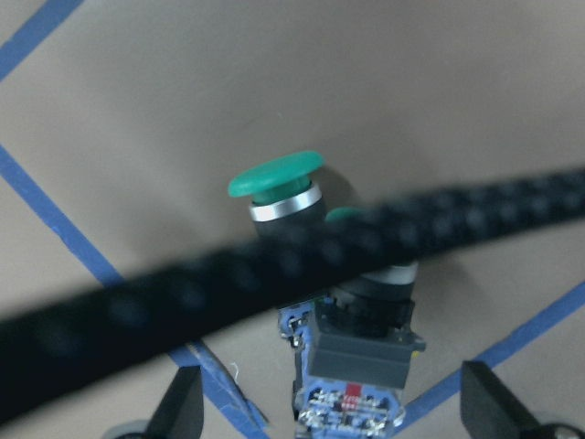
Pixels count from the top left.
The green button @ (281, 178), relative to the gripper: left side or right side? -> left
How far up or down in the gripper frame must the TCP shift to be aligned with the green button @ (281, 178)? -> up by 73 millimetres
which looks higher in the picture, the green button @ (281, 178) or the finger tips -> the green button @ (281, 178)
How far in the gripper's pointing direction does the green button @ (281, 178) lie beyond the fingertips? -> 6 millimetres
